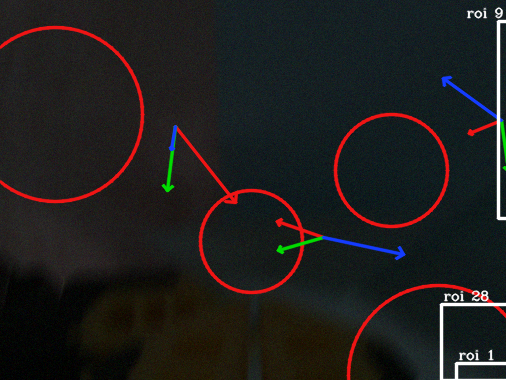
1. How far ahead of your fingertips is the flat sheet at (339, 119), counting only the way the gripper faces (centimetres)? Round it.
3 cm
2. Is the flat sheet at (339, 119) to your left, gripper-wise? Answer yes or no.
no
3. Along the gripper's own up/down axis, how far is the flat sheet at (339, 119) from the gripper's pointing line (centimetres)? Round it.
up by 5 cm
